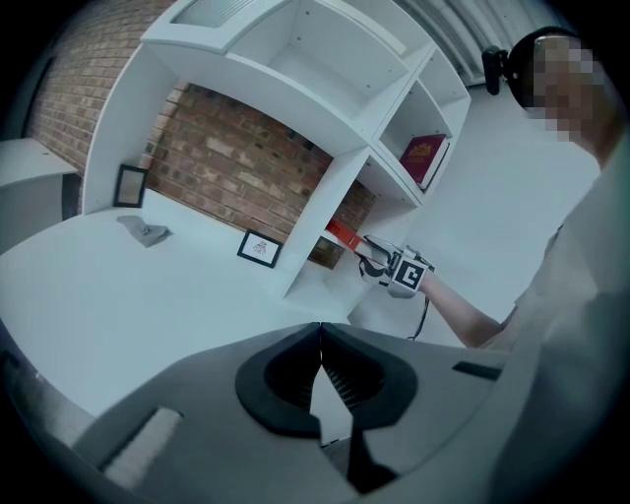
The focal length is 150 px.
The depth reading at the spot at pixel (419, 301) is 25 inches.
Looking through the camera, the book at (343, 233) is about 15 inches away.
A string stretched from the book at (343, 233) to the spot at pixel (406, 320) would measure 25 inches.
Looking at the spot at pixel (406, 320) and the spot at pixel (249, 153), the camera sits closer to the spot at pixel (249, 153).
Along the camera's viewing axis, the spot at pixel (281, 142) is 20 inches out.
